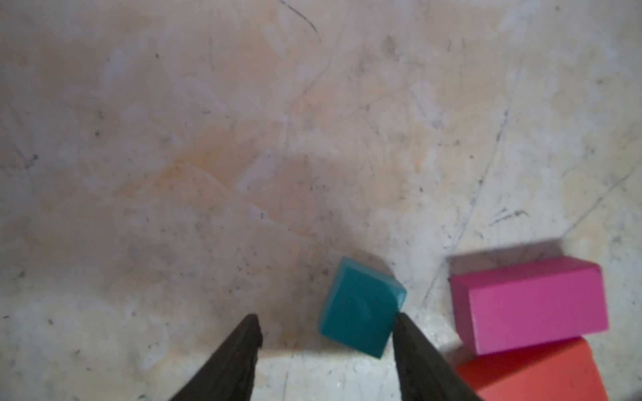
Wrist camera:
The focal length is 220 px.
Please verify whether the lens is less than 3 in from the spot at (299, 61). no
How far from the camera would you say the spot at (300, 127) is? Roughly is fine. 4 in
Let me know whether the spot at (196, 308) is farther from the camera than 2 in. yes
